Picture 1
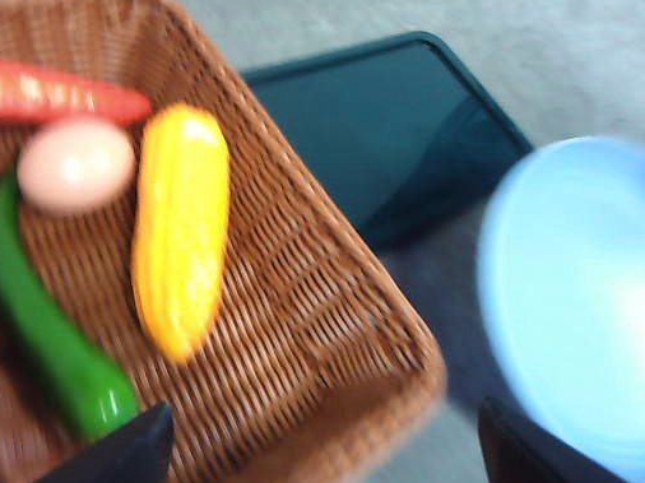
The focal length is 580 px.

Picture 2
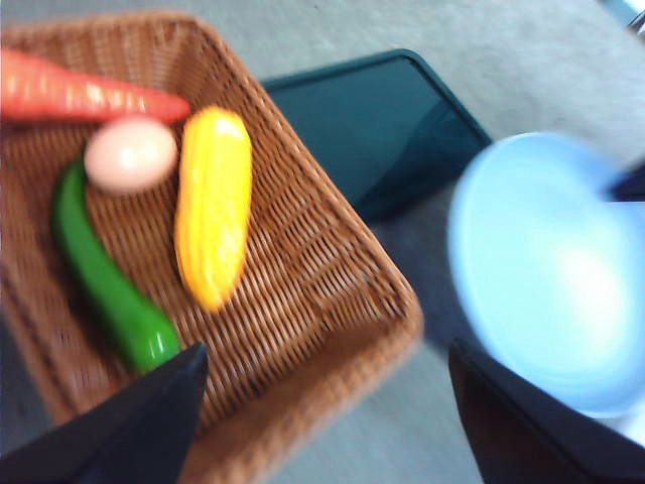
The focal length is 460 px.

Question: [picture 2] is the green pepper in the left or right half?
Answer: left

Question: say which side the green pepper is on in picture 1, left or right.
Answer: left

